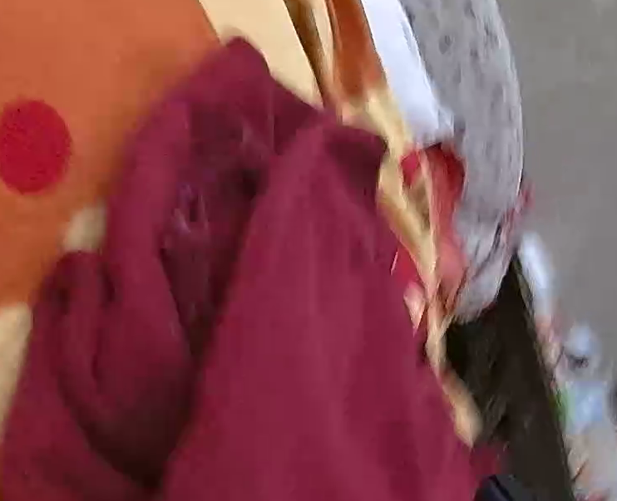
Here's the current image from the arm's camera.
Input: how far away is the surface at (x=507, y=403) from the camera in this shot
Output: The depth is 1241 millimetres.
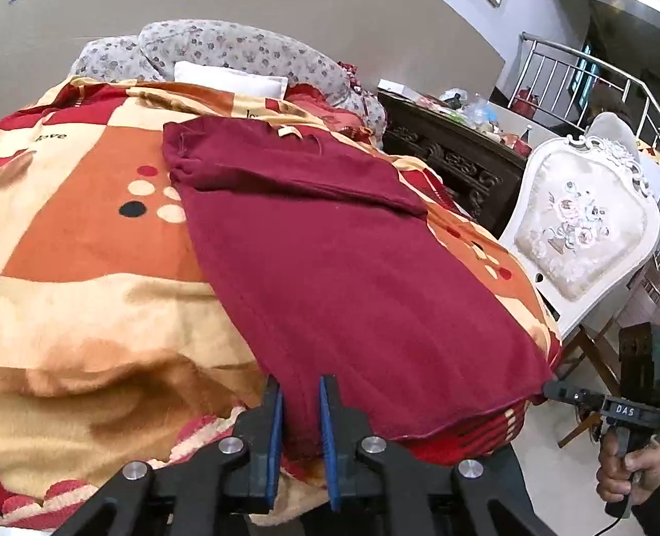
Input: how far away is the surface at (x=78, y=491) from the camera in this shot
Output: The depth is 72 millimetres.
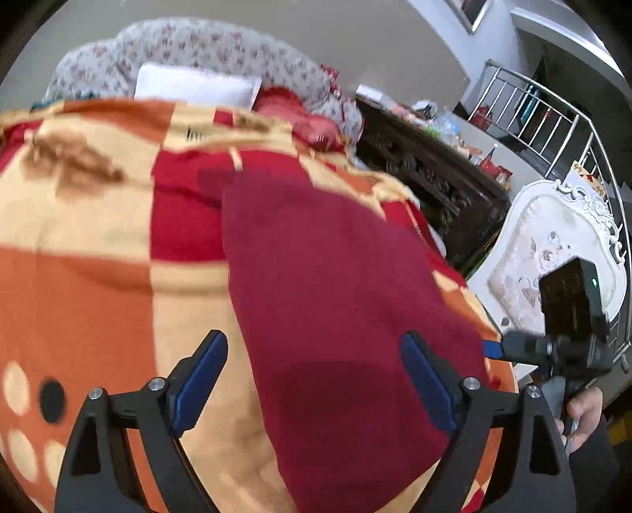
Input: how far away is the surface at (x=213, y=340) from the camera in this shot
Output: The depth is 99 millimetres.
